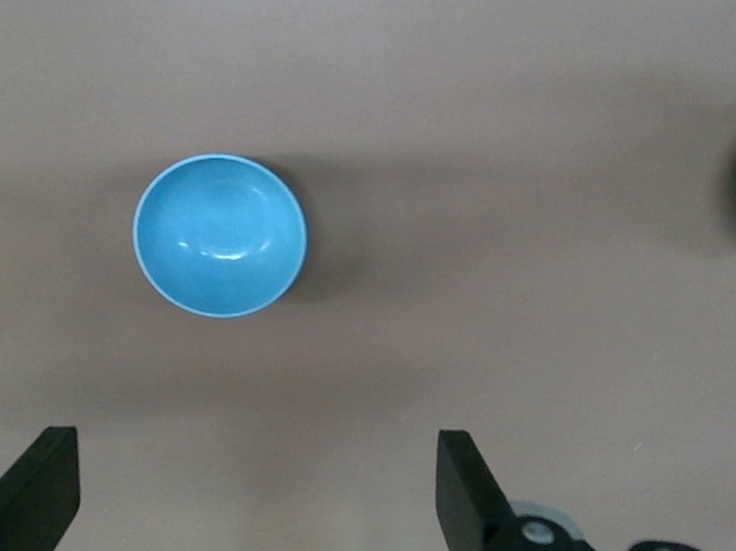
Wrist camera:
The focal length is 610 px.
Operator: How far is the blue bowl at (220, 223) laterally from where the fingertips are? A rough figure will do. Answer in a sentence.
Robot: The left-right offset of the blue bowl at (220, 223) with respect to the end effector is 2 inches left.
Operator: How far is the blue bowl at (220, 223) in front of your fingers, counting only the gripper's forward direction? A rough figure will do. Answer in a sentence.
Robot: The gripper's remaining advance to be level with the blue bowl at (220, 223) is 14 inches.
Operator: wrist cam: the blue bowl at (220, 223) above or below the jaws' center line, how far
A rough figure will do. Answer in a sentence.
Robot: In the wrist camera image, the vertical offset of the blue bowl at (220, 223) from the gripper's pointing line is 1 inch up.
